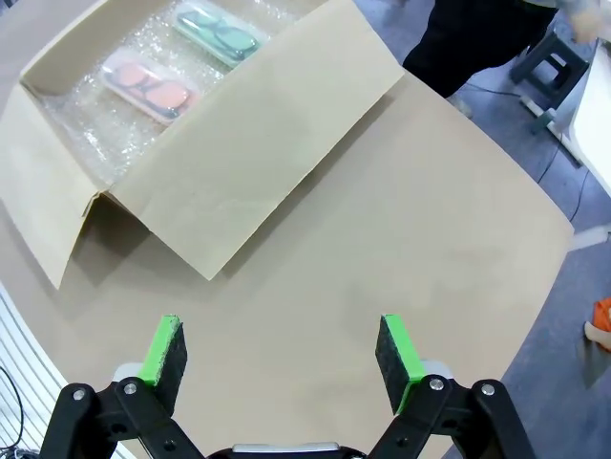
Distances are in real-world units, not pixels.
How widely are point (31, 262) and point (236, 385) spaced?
0.307 meters

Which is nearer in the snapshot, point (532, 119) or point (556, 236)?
point (556, 236)

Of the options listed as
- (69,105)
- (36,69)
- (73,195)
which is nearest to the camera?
(73,195)

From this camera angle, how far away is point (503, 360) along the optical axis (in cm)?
35.3

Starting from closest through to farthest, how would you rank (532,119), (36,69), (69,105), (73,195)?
(73,195), (36,69), (69,105), (532,119)

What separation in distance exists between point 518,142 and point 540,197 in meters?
1.303

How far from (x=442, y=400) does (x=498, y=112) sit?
5.802 ft

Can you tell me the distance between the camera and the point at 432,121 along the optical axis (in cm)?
41.5

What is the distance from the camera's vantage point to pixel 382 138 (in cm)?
40.4

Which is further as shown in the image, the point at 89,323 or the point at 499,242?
the point at 499,242

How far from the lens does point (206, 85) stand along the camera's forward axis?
398mm

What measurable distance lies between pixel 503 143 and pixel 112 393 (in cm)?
172.5

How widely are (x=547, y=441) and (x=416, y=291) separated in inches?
60.23

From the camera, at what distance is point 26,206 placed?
0.977 ft

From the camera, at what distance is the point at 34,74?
1.024ft

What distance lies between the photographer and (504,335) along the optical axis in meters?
0.360

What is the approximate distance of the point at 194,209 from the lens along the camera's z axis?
0.309 meters

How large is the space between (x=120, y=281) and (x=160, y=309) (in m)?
0.059

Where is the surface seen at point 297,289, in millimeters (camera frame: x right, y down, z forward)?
(-9, 56, 360)

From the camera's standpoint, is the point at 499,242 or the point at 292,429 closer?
the point at 292,429

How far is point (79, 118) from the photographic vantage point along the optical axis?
38.2 centimetres

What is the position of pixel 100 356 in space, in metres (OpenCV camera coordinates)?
(-0.235, 0.137, 0.329)

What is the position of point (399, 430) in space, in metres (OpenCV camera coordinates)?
(0.024, 0.050, 0.077)
